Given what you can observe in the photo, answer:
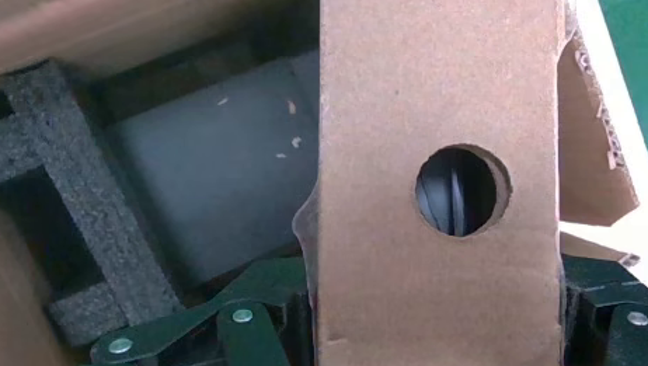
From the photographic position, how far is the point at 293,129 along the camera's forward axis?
2.024ft

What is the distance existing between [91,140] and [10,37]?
0.326ft

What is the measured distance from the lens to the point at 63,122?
468 millimetres

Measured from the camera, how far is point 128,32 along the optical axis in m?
0.480

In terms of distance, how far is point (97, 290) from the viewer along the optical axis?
0.489 meters

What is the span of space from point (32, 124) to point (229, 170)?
0.621ft

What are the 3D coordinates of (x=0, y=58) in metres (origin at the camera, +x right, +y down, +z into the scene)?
(-0.204, -0.079, 0.422)

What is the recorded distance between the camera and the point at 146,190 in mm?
595

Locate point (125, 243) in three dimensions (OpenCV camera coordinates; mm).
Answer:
(-148, 47, 483)

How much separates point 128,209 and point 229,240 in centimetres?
14.7

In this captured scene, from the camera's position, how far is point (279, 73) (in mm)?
610

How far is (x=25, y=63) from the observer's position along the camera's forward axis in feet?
1.478

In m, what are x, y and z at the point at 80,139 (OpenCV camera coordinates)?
(-0.175, -0.031, 0.472)

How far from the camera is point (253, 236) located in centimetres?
61.8

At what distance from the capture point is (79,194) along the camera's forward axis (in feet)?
1.548
